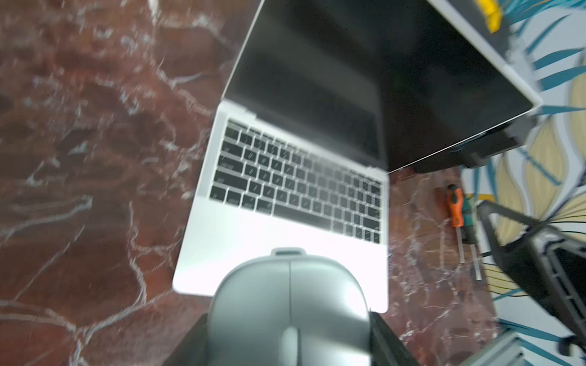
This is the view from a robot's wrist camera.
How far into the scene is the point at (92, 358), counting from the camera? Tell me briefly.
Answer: 20.0 centimetres or so.
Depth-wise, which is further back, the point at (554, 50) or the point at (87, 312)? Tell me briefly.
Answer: The point at (554, 50).
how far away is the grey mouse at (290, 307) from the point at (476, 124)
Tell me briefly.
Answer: About 33.8 centimetres.
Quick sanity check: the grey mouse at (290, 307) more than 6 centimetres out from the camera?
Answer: Yes
